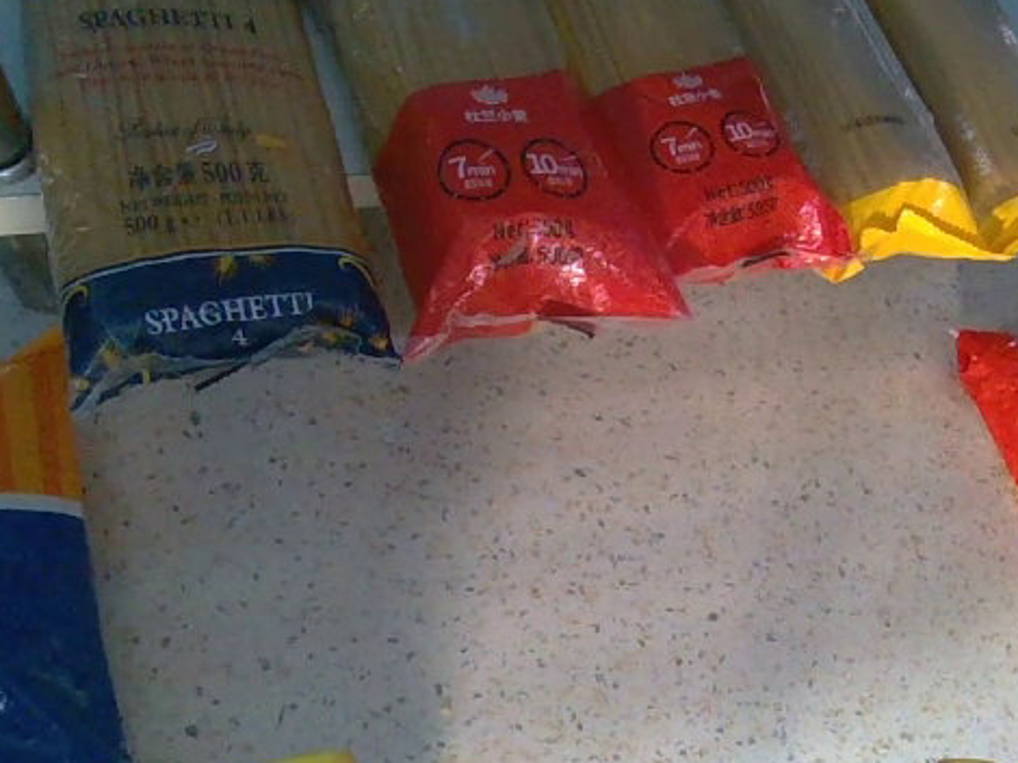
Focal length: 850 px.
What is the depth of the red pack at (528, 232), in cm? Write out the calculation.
Actual span ≈ 7.2 cm
Endpoints: (505, 79), (541, 317)
Apparent span = √((541 - 505)² + (317 - 79)²) = 241 px
Distance from the camera = focal length × actual span / apparent span = 850 × 7.2 / 241 = 25.4 cm
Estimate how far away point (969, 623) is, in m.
0.354
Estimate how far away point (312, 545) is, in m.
0.282
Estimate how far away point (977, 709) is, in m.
0.337
